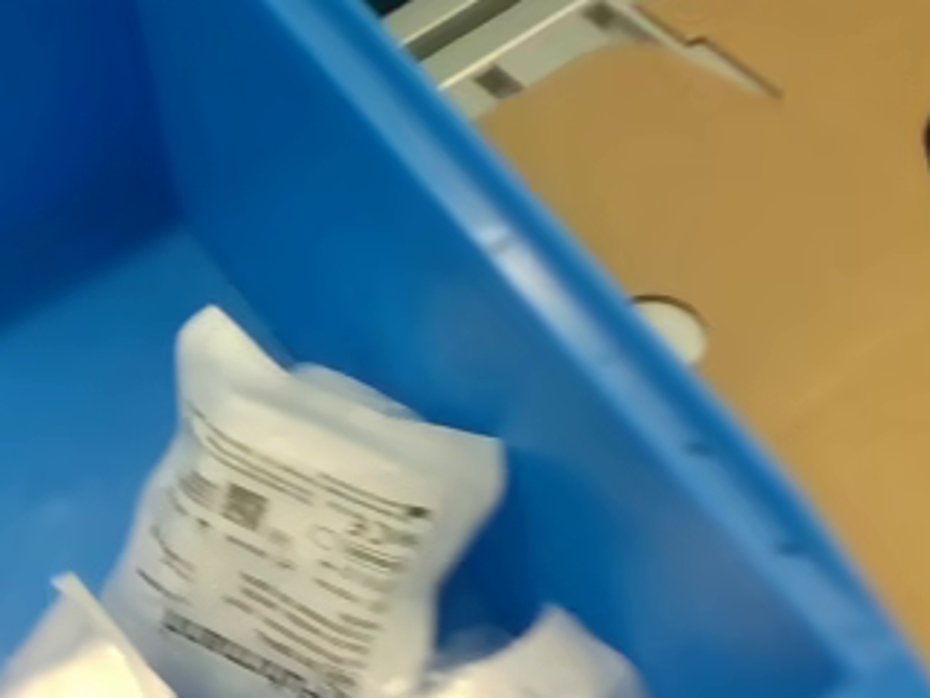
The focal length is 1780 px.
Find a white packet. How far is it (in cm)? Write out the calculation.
Position in the image: (305, 516)
Endpoints: (148, 482), (434, 609)
Span in pixels = sqrt((434 - 148)^2 + (609 - 482)^2) = 313 px
Physical span: about 6.2 cm
Depth = focal length * physical span / span in pixels = 1780 * 6.2 / 313 = 35.3 cm
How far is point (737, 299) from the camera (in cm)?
44.5
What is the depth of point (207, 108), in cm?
36.7
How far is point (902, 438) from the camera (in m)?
0.415
